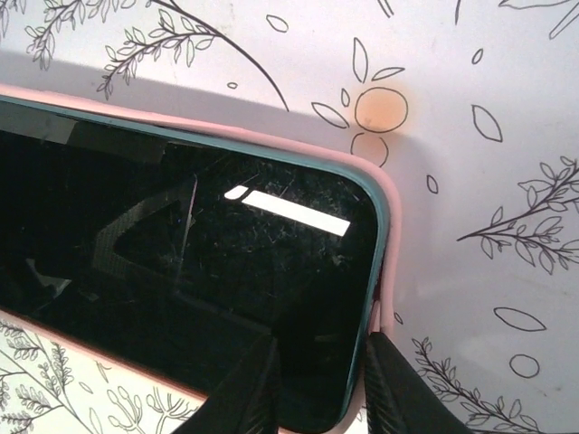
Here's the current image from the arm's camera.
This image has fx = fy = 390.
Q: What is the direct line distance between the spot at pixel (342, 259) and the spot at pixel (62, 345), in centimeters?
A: 11.3 cm
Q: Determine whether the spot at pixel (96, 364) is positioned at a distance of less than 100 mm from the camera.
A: No
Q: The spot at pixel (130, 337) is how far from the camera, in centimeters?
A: 12.0 cm
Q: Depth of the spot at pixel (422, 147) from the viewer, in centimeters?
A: 8.9 cm
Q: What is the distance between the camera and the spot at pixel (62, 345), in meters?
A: 0.144 m
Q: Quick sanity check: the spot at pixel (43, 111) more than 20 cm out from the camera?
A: No
